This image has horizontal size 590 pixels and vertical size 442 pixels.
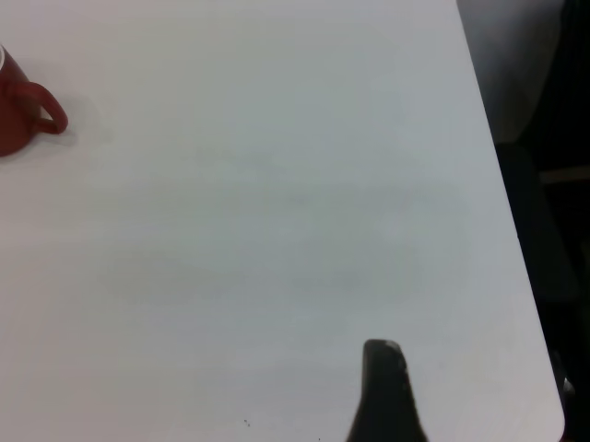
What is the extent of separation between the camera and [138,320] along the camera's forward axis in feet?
1.599

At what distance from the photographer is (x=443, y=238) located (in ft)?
1.747

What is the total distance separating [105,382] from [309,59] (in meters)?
0.404

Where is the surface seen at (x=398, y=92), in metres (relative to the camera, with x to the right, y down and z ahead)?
(0.120, -0.147, 0.619)

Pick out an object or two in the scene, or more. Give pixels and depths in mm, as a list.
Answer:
- red cup (23, 114): 533 mm

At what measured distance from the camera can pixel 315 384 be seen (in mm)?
465

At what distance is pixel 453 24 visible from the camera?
672 mm

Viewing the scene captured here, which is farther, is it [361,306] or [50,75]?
[50,75]

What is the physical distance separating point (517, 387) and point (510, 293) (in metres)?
0.084

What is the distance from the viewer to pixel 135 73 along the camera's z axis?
2.053ft

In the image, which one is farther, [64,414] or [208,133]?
[208,133]

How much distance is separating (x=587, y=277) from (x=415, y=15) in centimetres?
49.0

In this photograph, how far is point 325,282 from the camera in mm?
509

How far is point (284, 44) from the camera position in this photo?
65.1 cm

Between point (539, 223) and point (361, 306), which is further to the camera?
point (539, 223)

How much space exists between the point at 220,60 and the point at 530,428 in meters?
0.480

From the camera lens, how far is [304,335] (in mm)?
484

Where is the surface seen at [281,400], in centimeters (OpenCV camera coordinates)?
(-0.7, 14.2, 45.8)
